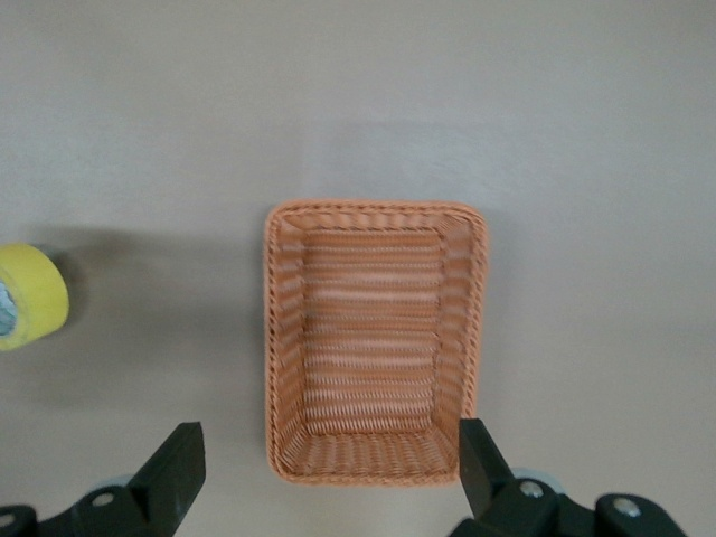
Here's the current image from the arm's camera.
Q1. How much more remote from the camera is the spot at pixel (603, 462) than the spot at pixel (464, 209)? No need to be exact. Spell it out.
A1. Eleven centimetres.

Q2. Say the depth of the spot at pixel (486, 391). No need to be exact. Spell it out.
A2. Fifty-six centimetres.

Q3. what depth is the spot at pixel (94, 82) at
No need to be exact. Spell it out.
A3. Fifty centimetres.

